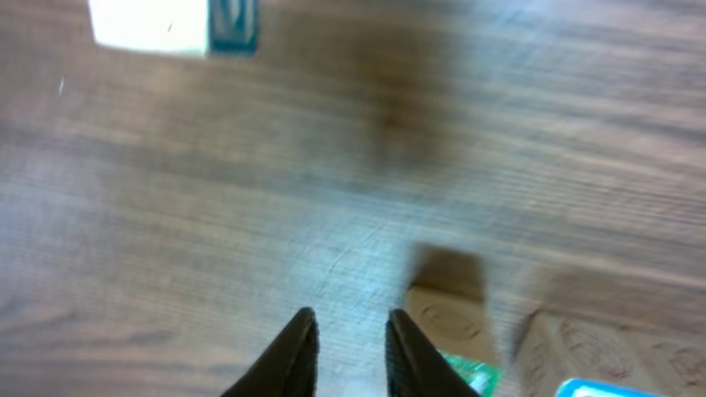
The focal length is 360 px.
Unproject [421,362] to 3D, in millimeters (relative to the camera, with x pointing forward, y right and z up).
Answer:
(64, 13, -30)

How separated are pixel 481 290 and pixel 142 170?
0.444ft

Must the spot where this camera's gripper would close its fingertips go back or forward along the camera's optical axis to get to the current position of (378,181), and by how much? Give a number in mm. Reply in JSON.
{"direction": "forward", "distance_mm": 27}

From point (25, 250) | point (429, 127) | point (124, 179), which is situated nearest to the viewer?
point (429, 127)

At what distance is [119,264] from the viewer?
156 millimetres

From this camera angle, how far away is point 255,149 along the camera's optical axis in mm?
125

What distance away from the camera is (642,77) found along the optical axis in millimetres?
98

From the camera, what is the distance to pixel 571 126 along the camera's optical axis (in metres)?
0.11

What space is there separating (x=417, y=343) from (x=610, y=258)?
0.288ft

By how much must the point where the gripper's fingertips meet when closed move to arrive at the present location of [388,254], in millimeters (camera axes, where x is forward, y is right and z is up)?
(37, 15, 14)

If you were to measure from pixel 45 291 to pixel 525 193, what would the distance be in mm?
217

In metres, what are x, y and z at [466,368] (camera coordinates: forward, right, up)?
(0.108, 0.035, -0.052)

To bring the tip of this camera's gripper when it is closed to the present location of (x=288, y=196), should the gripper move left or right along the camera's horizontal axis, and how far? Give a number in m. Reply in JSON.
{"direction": "left", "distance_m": 0.022}

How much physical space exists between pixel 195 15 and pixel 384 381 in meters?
0.15

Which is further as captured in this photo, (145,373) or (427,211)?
(145,373)

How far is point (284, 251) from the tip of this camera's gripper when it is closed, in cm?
5.3

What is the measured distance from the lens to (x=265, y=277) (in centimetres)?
14.6

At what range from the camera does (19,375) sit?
0.20m

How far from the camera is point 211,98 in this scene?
0.12 meters

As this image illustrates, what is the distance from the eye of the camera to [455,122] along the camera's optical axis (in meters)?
0.11

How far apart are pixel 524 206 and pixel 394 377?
0.228ft

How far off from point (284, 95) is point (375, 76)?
0.03m

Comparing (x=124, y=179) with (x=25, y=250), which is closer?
(x=124, y=179)

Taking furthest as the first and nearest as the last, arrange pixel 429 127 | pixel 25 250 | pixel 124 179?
pixel 25 250 → pixel 124 179 → pixel 429 127

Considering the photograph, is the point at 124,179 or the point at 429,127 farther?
the point at 124,179

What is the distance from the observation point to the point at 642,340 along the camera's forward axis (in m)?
0.12

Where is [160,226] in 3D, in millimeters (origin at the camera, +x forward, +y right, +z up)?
(145, -77, -12)
